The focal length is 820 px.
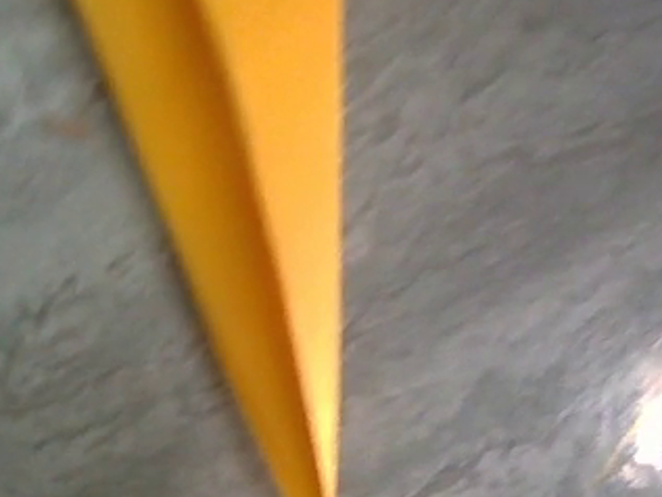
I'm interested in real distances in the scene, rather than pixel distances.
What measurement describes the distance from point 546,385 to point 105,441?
0.264 feet

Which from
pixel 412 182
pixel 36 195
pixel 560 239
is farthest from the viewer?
pixel 560 239

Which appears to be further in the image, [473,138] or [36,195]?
[473,138]

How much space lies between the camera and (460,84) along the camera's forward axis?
122mm

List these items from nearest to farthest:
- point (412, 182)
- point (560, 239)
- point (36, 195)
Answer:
point (36, 195) → point (412, 182) → point (560, 239)

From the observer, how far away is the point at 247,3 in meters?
0.09

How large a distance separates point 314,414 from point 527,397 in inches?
2.00

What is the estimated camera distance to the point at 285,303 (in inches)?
4.00

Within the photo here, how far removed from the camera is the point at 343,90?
11.0cm

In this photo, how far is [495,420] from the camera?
0.14 m

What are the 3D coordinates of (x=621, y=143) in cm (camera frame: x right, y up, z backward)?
(5.2, 1.9, -14.6)

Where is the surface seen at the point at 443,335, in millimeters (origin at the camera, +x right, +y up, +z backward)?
(18, -14, -127)

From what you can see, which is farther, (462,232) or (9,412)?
(462,232)

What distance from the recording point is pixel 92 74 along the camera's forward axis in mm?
91

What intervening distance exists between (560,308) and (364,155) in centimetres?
5.2

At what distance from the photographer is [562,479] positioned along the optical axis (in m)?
0.15

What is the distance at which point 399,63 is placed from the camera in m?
0.12

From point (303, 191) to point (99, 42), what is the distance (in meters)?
0.03

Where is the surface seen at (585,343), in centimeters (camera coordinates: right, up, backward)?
(4.8, -1.8, -14.9)

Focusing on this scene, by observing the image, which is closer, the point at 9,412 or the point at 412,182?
the point at 9,412

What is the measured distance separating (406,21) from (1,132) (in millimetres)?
55

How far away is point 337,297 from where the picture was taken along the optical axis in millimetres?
109

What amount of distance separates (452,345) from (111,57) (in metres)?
0.07
